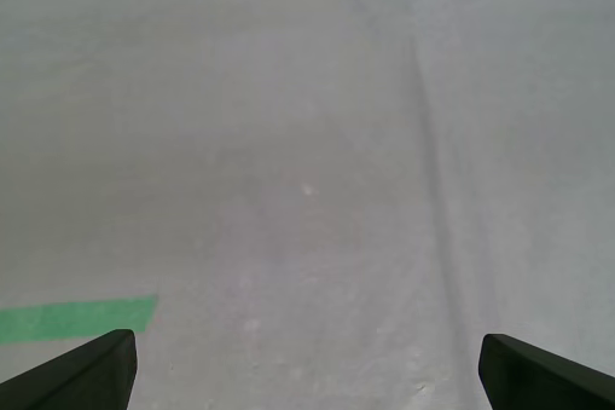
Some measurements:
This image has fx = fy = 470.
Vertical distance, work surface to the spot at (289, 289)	0.0 centimeters
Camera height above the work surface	25.5 centimeters
